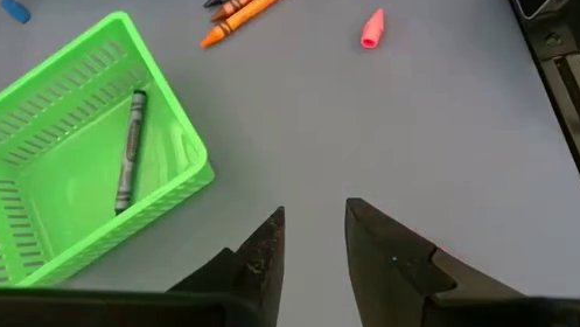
Q: What is the distance between the green basket at <22, 138> and the point at <278, 64>, measured point to point?
[A] 37.5 cm
[B] 17.6 cm
A: [B] 17.6 cm
Q: Is the point at <475, 215> less than 15 cm away from where the picture was taken?
[A] Yes
[B] No
A: [B] No
Q: between the point at <278, 64> and the point at <572, 176> which is further from camera
[A] the point at <278, 64>
[B] the point at <572, 176>
A: [A] the point at <278, 64>
Q: Range to the green basket at <22, 138>?
[A] 39.6 cm
[B] 23.9 cm
A: [B] 23.9 cm
